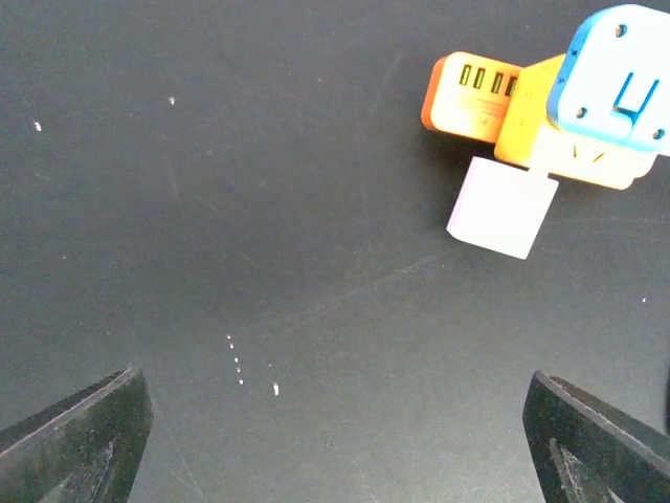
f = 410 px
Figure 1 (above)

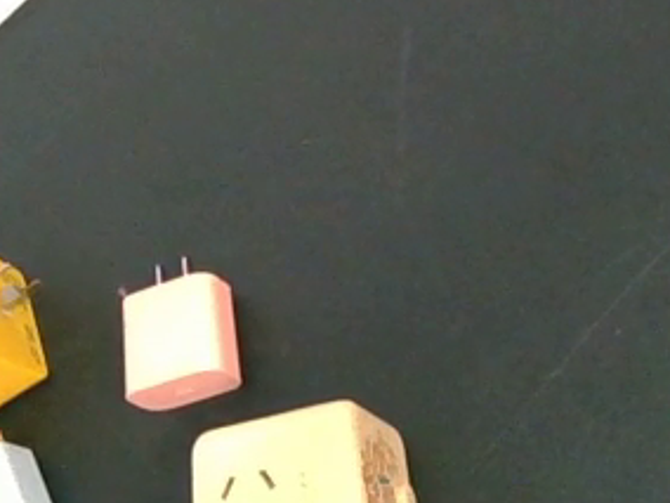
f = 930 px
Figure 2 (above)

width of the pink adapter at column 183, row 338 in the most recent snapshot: 4.5 centimetres
